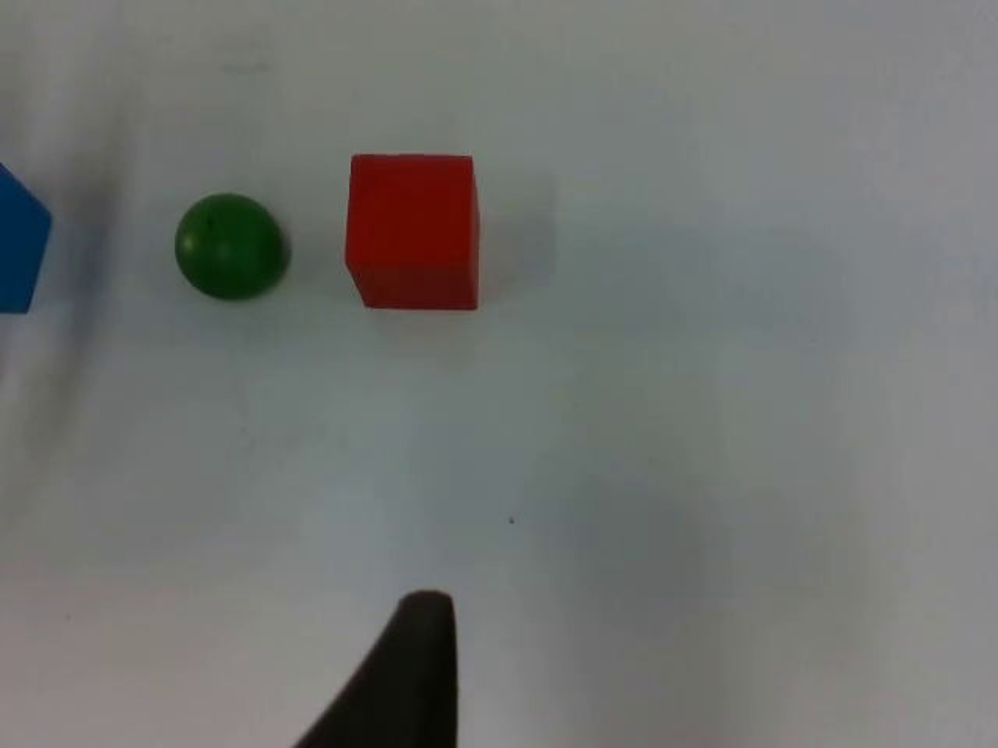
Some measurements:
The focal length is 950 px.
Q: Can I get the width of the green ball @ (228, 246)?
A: 4.3 centimeters
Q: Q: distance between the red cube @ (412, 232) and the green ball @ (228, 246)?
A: 7.8 centimeters
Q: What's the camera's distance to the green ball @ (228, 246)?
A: 38.0 centimeters
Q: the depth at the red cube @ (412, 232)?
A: 36.0 centimeters
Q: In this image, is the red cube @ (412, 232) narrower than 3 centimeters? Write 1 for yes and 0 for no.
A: 0
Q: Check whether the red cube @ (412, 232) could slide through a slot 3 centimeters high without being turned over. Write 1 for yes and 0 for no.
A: 0
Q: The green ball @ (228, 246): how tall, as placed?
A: 3.9 centimeters
